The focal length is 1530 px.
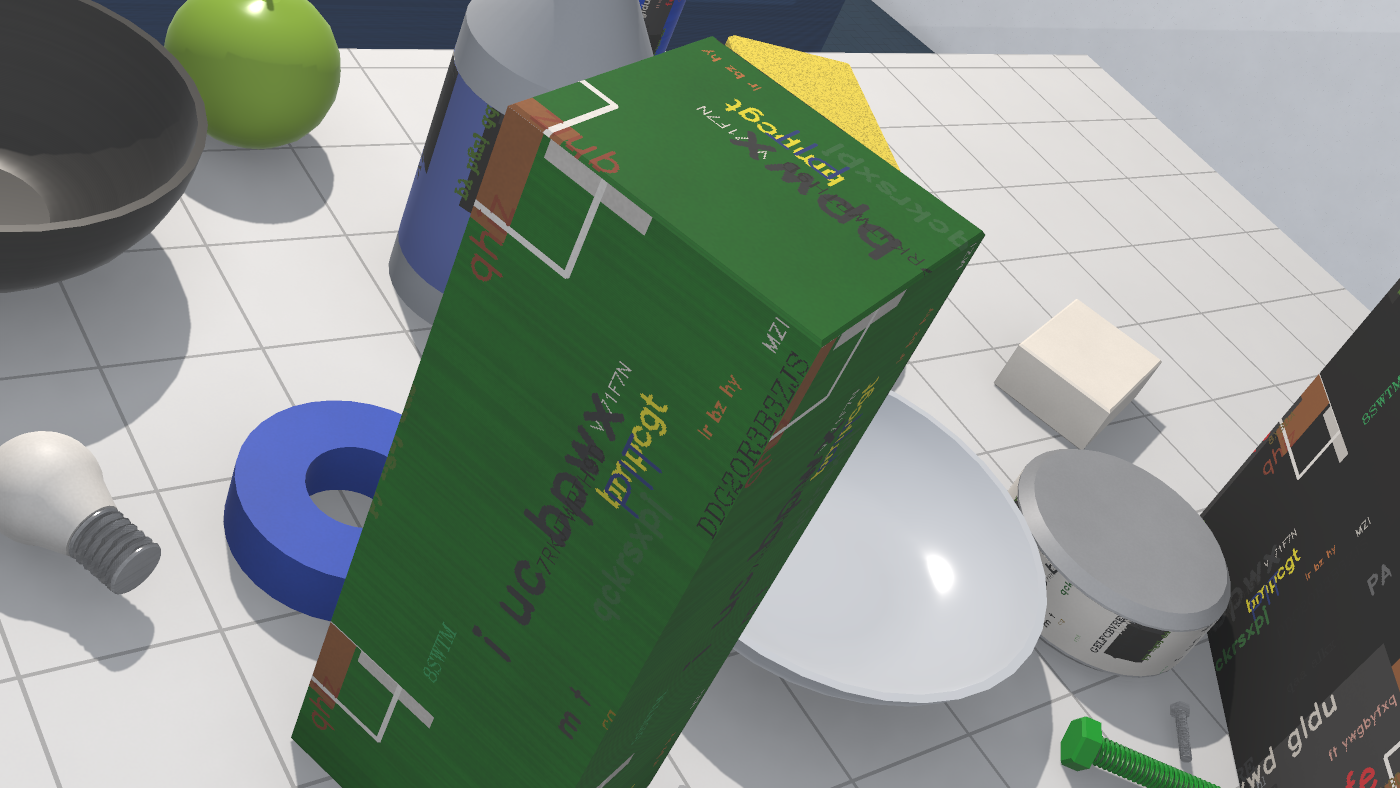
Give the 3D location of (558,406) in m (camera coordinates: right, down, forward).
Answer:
(-0.028, 0.002, 0.299)

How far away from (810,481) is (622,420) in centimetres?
5.6

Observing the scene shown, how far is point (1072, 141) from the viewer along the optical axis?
2.812 feet

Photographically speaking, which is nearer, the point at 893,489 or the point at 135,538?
the point at 135,538

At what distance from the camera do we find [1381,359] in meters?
0.529

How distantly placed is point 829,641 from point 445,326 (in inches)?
8.93

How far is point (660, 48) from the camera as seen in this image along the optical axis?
657 millimetres

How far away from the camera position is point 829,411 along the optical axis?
29.8cm

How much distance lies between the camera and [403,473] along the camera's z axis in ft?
1.094

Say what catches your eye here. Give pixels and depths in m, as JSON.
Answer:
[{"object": "bulb", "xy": [70, 509], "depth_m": 0.397}, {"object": "box", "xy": [620, 425], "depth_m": 0.291}]

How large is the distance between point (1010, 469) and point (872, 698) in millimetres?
188

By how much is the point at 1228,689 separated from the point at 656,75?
356 mm

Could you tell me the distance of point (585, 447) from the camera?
299 mm

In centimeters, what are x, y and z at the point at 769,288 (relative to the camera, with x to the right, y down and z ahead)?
(1.2, -1.8, 26.4)

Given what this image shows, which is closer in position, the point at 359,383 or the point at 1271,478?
the point at 359,383

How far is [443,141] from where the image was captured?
50.7cm

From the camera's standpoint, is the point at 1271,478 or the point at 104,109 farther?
the point at 1271,478

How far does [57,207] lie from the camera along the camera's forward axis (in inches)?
19.98
